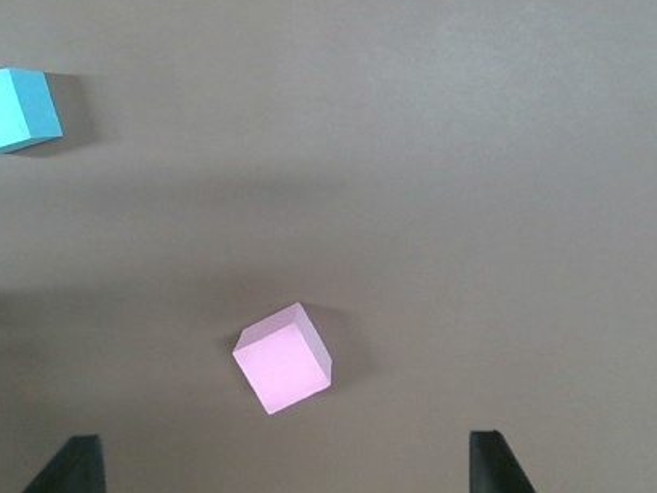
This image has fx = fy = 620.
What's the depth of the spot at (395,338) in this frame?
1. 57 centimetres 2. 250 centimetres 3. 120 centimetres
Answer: 1.
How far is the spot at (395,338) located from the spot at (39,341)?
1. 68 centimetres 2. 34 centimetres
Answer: 2.
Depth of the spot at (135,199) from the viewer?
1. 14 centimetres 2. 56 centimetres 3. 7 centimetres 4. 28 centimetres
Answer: 2.
